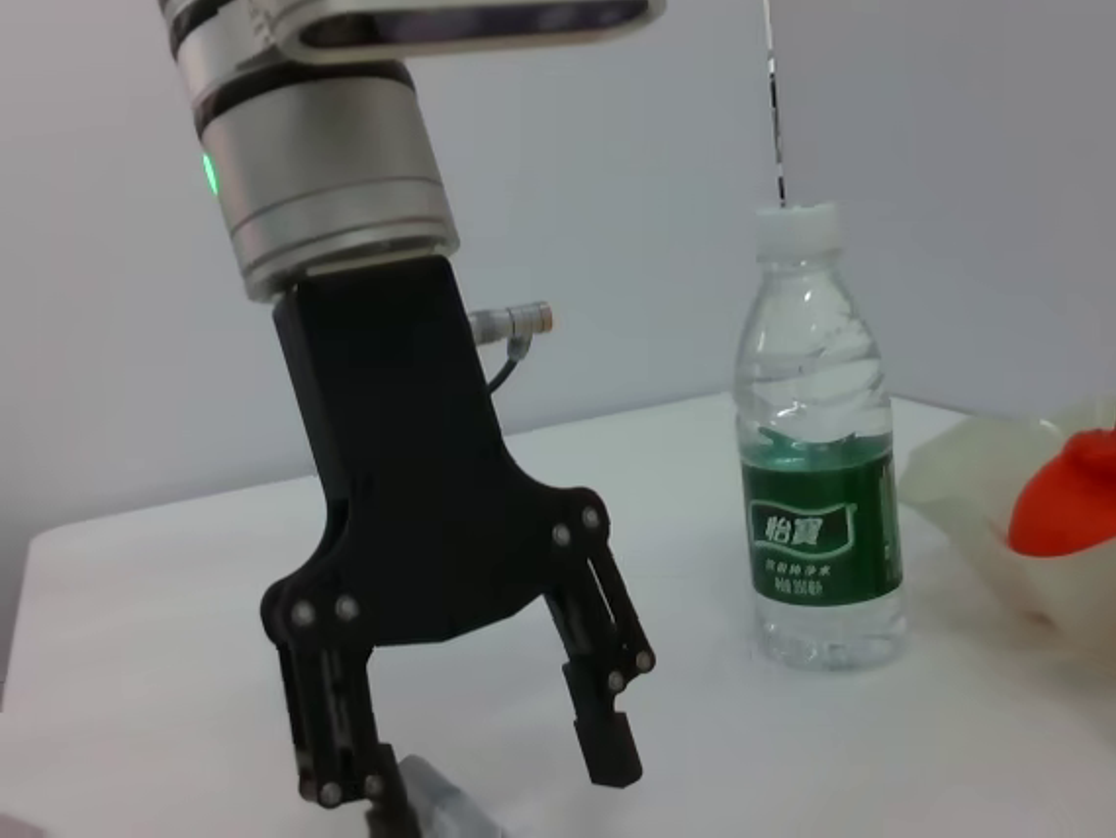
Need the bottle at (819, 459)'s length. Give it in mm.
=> Best guess, 174 mm.
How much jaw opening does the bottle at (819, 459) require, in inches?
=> It's about 2.2 in across.
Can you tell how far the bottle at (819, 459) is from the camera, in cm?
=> That's 43.4 cm.
